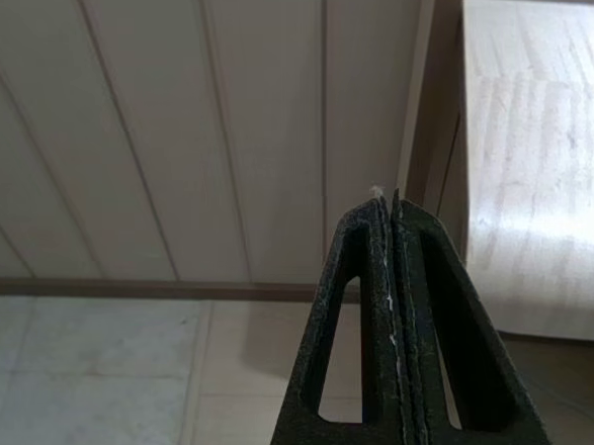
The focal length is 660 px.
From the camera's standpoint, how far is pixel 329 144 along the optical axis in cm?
82.0

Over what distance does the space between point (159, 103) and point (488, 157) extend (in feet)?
1.734

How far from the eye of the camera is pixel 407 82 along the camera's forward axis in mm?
731

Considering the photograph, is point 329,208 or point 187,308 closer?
point 329,208

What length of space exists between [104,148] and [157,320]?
1.192ft

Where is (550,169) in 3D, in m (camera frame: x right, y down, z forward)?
(0.133, -0.028, 0.338)

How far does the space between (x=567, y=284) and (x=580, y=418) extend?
77.7cm

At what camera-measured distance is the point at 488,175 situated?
1.106ft

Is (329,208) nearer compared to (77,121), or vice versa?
(77,121)

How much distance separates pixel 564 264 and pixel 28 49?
2.091 ft

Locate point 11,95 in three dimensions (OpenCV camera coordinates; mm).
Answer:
(-340, -150, 798)

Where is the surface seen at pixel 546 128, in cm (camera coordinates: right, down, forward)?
(13.7, -5.1, 35.4)

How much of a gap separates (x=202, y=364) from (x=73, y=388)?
207mm

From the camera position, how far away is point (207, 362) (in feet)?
3.479

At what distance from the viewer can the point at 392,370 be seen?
0.087m

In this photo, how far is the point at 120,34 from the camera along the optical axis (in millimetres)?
715

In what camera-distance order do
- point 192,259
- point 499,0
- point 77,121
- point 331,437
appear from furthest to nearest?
point 192,259 > point 77,121 > point 499,0 > point 331,437

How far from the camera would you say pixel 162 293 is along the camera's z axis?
1.129 metres

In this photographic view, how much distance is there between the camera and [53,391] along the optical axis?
105.0 centimetres

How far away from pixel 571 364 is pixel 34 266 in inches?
35.11

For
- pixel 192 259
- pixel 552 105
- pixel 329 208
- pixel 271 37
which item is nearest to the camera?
pixel 552 105

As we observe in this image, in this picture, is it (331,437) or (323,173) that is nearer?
(331,437)

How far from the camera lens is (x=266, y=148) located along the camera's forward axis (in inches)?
32.79
